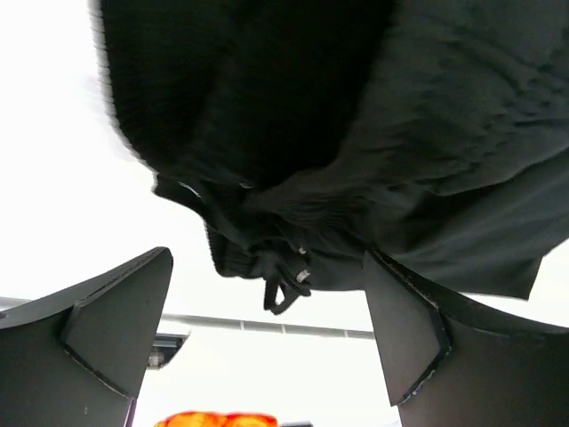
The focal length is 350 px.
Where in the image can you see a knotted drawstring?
(283,289)

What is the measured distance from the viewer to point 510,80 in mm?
114

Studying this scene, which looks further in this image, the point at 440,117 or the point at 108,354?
the point at 440,117

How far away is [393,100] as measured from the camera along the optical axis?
11.8cm

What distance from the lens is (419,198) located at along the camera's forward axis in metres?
0.161

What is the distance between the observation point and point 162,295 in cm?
14.0

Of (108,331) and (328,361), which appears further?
(328,361)

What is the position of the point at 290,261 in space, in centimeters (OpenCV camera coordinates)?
(0.7, 2.4, 19.4)

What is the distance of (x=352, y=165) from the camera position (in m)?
0.132

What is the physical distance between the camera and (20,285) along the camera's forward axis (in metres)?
0.255

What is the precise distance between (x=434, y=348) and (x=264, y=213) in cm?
10.8

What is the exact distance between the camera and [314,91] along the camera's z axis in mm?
127

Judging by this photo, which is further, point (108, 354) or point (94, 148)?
point (94, 148)

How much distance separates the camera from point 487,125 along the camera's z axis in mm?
124

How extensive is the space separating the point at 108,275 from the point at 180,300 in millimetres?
206

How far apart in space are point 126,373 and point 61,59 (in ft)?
0.401

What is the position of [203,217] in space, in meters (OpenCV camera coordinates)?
(-0.039, 0.000, 0.181)

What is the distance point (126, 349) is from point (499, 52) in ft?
0.488
